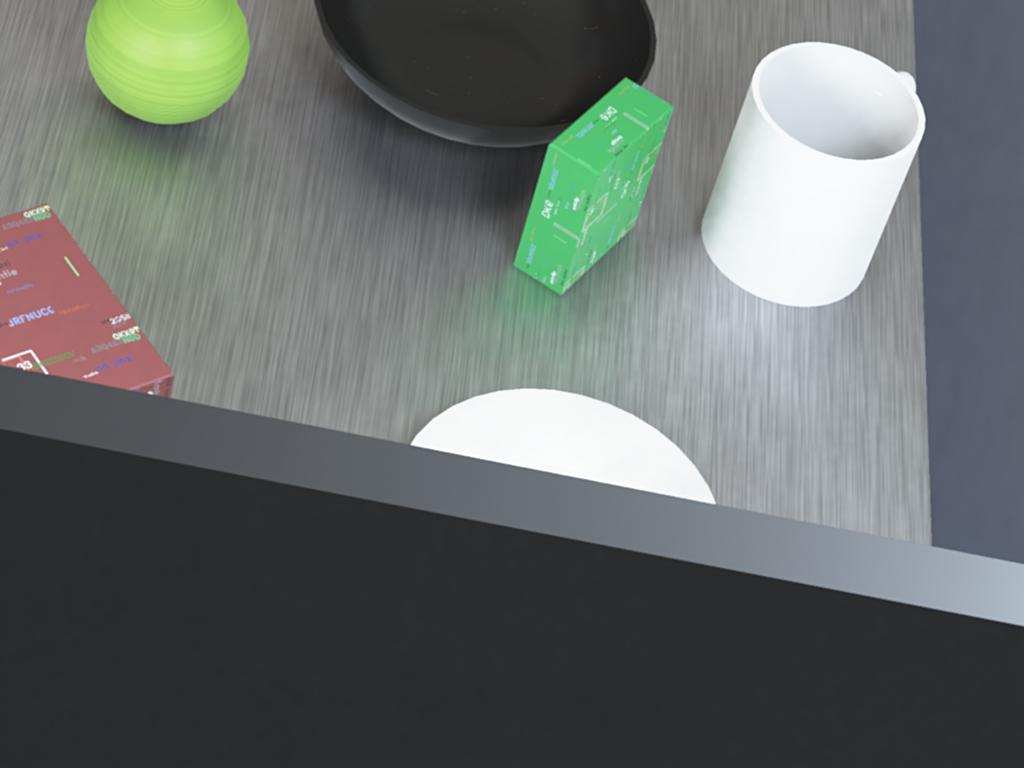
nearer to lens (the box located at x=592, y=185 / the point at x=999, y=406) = the box located at x=592, y=185
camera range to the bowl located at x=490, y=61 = 5ft
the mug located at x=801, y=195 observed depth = 5ft
